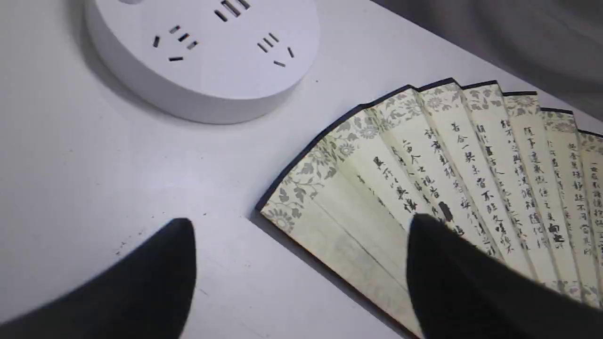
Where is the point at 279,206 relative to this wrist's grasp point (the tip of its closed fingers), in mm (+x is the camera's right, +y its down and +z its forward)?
(-12, 6, 123)

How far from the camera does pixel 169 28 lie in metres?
0.236

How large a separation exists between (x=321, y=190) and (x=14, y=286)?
162 mm

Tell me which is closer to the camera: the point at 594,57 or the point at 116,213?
the point at 116,213

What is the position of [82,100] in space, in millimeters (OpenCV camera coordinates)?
(-116, -24, 232)

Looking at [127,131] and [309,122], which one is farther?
[309,122]

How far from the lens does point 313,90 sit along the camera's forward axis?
12.09 inches

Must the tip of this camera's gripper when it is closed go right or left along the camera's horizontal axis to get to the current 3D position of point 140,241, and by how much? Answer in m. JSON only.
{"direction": "left", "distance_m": 0.082}

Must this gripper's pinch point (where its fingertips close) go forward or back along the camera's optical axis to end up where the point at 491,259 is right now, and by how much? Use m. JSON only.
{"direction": "back", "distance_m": 0.030}

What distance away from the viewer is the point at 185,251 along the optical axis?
108 millimetres

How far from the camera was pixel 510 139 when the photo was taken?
0.373 m

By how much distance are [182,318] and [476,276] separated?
70 millimetres

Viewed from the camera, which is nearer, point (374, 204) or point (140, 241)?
point (140, 241)

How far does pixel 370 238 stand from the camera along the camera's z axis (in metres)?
0.269

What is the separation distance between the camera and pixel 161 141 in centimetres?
24.2

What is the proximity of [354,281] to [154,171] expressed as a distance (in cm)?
13.3

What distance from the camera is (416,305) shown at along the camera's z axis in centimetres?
11.3

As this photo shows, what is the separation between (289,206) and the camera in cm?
24.8

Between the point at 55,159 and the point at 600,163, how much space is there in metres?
0.473

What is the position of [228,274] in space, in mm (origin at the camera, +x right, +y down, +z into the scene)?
(-37, 70, 231)

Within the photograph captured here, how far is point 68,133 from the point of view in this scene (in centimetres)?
22.2

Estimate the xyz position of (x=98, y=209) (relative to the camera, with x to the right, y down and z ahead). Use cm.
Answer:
(-9.9, 3.3, 21.5)

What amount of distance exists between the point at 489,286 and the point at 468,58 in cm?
36.9

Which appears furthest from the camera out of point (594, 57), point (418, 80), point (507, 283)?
point (594, 57)

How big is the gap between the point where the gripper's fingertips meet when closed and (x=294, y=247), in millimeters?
135

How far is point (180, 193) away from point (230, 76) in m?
0.071

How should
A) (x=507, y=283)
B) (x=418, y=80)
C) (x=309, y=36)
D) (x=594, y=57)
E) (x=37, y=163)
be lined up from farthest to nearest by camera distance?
(x=594, y=57)
(x=418, y=80)
(x=309, y=36)
(x=37, y=163)
(x=507, y=283)
